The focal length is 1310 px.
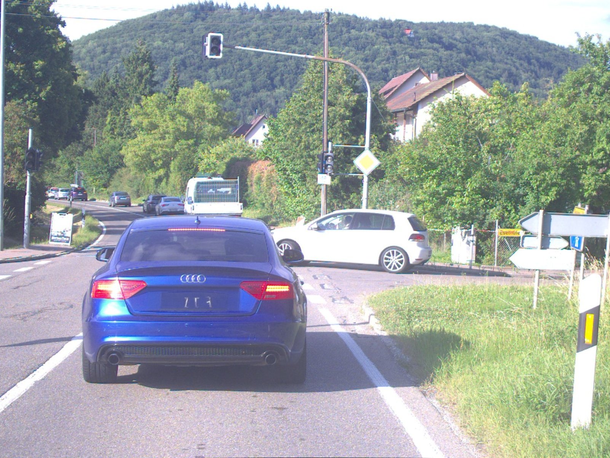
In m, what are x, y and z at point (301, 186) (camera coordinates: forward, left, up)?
(67.22, 0.18, 2.20)

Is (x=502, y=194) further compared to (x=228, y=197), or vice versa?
(x=228, y=197)

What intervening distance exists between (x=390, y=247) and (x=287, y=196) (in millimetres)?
45504

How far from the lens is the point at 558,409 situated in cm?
881

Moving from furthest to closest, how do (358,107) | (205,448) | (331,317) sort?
(358,107), (331,317), (205,448)

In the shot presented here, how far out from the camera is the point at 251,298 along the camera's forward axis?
32.3ft

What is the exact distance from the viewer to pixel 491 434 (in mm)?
8319

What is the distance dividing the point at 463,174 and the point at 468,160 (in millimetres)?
1112

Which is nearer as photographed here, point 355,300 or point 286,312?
point 286,312

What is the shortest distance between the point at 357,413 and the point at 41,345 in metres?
5.60

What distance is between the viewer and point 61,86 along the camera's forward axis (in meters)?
77.0

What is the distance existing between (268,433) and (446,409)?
5.82 ft

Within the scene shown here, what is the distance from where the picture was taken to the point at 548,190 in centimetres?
3525

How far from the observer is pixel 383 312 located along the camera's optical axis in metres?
17.3

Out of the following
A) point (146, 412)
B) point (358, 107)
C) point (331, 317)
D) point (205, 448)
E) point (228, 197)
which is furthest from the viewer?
point (358, 107)

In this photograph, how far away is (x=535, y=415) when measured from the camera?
8.63 meters

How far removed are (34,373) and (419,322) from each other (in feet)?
20.1

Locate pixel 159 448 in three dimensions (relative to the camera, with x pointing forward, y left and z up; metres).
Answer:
(8.16, 0.91, -1.36)

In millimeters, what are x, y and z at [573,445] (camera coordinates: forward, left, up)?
(7443, -1531, -1222)

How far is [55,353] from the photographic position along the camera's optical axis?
13.0m

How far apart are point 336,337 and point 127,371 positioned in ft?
17.7

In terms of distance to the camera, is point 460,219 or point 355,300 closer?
point 355,300

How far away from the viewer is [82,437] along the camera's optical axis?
27.9 ft
